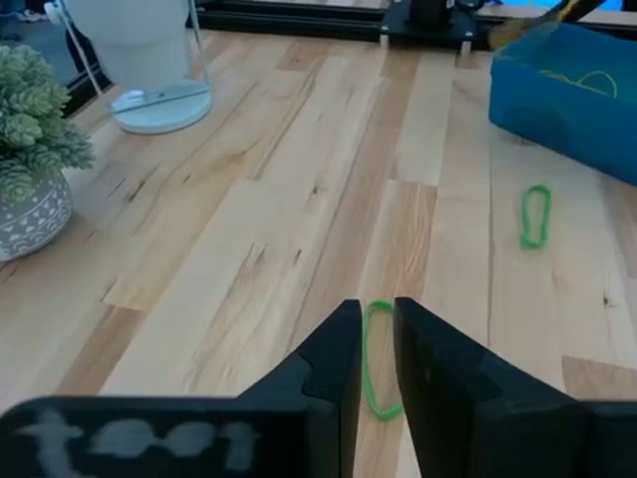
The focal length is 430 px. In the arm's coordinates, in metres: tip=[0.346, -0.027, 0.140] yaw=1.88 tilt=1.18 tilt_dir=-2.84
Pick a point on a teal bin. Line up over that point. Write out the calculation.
Teal bin: at (625, 121)
Spot straight below the gripper: below the image
Gap right in the image ≈ 0.220 m
Gap up in the image ≈ 0.253 m
Image right, in the arm's axes = (cos(yaw), sin(yaw)) = (cos(1.88), sin(1.88)) = (-0.304, 0.953)
Image up, in the arm's axes = (-sin(yaw), cos(yaw)) = (-0.953, -0.304)
Move = gap right × image right + gap up × image up = 0.220 × (-0.304, 0.953) + 0.253 × (-0.953, -0.304) = (-0.308, 0.133) m
Target = tip + move = (0.346, -0.027) + (-0.308, 0.133) = (0.038, 0.106) m
Distance to move = √((-0.308)² + 0.133²) = 0.335 m
Lined up before the move (within 0.02 m)? 0.335 ≥ 0.02, so no
